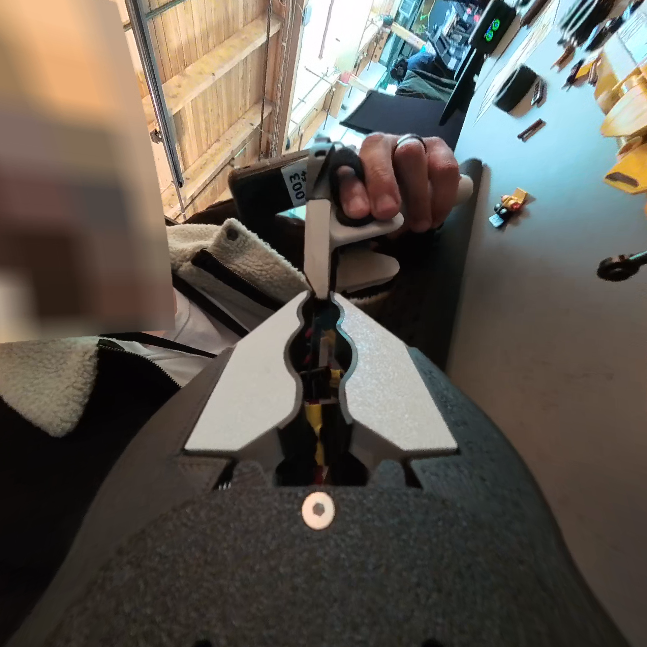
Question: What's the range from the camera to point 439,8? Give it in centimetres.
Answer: About 395 centimetres.

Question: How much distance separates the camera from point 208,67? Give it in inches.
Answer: About 134 inches.

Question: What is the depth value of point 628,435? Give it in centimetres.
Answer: About 9 centimetres.

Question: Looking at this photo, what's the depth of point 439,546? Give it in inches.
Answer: About 2 inches.

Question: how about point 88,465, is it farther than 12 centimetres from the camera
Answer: Yes.

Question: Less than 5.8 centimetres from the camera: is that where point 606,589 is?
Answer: No.

